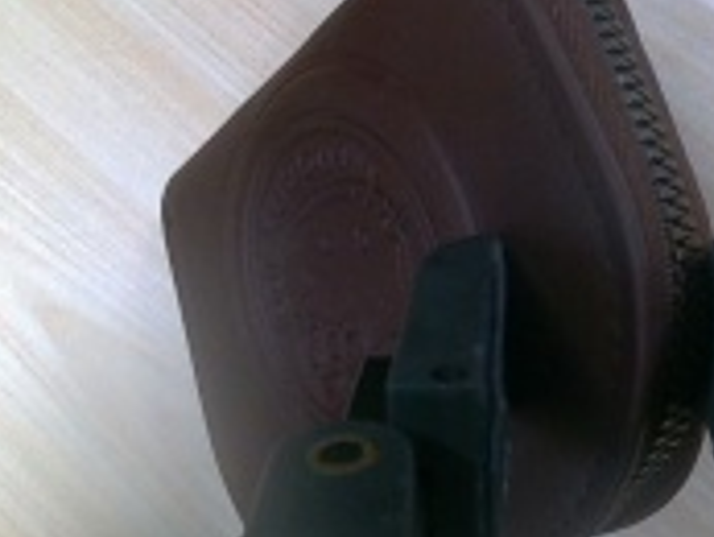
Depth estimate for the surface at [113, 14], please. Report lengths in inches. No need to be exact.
8 inches
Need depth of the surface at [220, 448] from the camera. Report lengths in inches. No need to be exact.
7 inches
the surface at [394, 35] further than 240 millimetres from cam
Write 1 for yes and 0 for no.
0
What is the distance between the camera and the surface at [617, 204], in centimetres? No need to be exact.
9 centimetres
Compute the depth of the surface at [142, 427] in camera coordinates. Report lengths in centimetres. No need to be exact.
22 centimetres
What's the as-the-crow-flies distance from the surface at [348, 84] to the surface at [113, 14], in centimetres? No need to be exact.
10 centimetres
